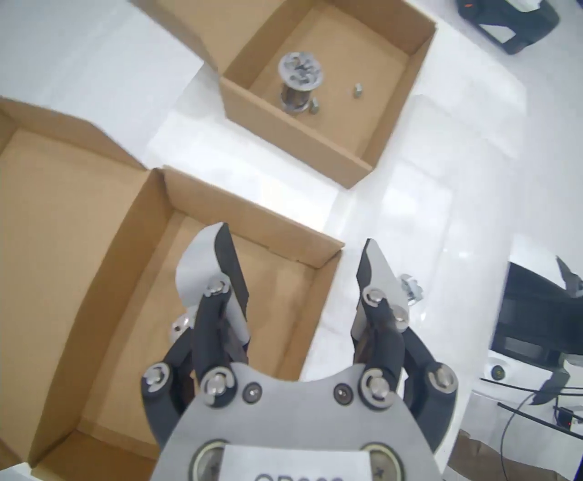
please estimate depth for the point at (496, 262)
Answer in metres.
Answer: 0.374
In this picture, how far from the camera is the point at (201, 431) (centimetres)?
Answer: 5.4
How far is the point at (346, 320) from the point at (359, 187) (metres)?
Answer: 0.200
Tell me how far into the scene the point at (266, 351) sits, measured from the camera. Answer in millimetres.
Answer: 276
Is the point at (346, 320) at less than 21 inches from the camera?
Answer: yep
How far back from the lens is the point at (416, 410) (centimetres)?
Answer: 6.5
